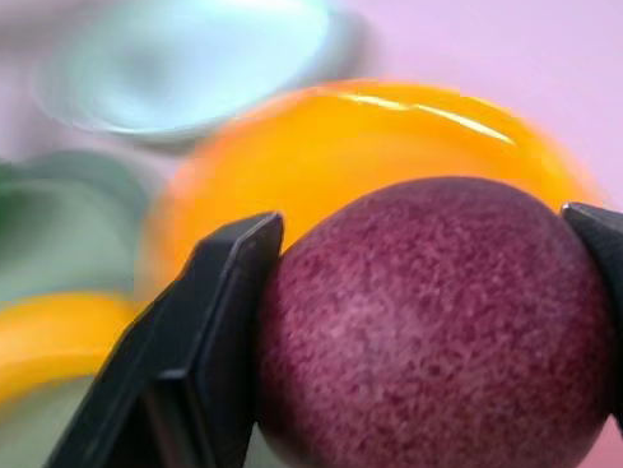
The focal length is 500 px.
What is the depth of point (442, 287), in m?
0.070
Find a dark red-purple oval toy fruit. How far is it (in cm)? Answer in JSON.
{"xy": [436, 344], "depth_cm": 6.7}
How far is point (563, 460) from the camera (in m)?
0.070
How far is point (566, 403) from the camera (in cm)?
6.8
